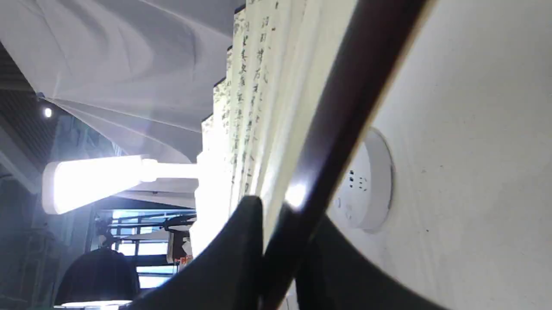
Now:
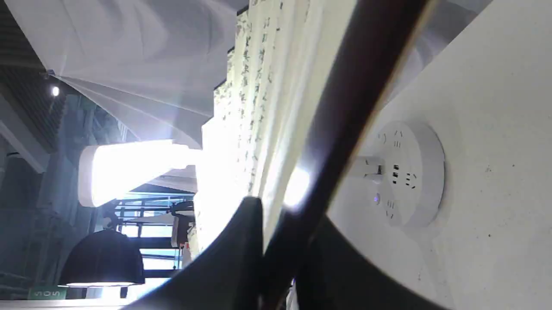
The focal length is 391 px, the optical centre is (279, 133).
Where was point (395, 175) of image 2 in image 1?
[351, 179]
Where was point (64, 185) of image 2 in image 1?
hidden
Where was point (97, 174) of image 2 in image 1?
[60, 187]
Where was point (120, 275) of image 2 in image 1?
[117, 293]
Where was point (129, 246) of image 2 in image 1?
[124, 264]
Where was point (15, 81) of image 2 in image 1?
[7, 104]
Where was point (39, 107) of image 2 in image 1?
[31, 129]
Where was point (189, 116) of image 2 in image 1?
[177, 132]
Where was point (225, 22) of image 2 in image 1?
[207, 41]
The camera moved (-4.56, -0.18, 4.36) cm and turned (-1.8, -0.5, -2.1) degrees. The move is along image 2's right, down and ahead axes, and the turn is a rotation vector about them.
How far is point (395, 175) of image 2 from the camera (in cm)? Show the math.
In image 1: (351, 179)
Lens distortion: small
Without the rotation = (351, 179) rotated by (1.8, 0.5, 2.1) degrees = (353, 169)
Disparity in x = 353 - 395 = -42 px
Pixels from centre = 353 - 279 = 74 px
Depth = (focal length * move right - pixels from centre * move ahead) / disparity = (391 * (-4.56) - 74 * 4.36) / (-42) = (-1782.96 - 322.64) / (-42) = -2105.6 / (-42) = 50.1 cm
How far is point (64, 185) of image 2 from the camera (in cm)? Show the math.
In image 1: hidden, so can't triangulate
Depth by eye ≈ 494.4 cm
